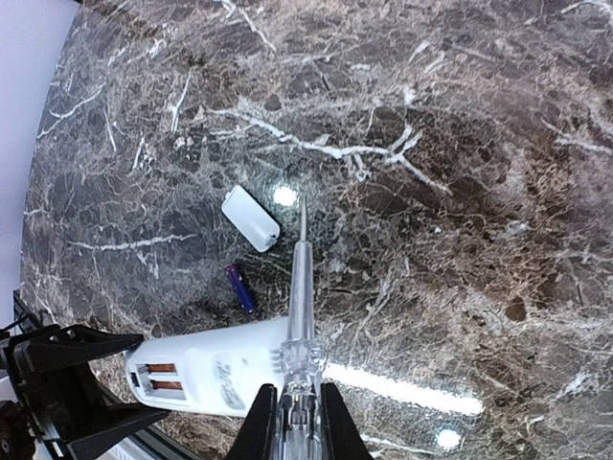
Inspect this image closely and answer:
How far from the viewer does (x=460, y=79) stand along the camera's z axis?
20.2 cm

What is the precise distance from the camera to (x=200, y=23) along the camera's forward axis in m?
0.317

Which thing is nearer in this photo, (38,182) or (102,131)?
(102,131)

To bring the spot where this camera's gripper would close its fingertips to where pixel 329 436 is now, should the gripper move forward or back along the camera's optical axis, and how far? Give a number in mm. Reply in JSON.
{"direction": "back", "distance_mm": 30}

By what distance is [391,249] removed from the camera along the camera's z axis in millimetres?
222

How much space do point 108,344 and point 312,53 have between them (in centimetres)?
27.1

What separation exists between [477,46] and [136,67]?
39.7 centimetres

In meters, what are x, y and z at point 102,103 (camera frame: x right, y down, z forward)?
(-0.286, -0.187, 0.397)

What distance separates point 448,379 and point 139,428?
0.212 m

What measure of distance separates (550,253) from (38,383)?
349 mm

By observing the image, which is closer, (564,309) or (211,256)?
(564,309)

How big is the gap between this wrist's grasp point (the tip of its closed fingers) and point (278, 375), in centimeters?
2.5

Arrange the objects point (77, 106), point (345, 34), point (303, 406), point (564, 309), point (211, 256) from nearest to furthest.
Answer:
point (303, 406), point (564, 309), point (345, 34), point (211, 256), point (77, 106)

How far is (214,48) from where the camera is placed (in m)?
0.304

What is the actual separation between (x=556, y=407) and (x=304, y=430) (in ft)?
0.723

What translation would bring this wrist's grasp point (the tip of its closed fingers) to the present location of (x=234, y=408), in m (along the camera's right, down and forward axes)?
(-0.028, 0.026, 0.035)

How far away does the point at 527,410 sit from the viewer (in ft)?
0.557

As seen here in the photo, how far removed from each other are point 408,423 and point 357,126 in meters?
0.226

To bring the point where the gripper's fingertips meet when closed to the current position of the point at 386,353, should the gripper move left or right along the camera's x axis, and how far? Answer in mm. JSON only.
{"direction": "right", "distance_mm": 64}

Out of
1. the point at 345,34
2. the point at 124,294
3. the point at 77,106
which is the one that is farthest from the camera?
the point at 77,106

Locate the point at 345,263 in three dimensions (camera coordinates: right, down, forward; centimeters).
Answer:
(3.5, 2.3, 23.6)

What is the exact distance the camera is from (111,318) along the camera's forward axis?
1.175ft

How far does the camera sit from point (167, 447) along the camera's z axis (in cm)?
31.3

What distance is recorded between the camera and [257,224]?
0.263 metres

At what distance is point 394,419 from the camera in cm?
21.2

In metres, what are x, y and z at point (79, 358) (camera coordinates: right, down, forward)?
(-0.135, 0.080, 0.163)

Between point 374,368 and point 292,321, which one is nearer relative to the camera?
point 292,321
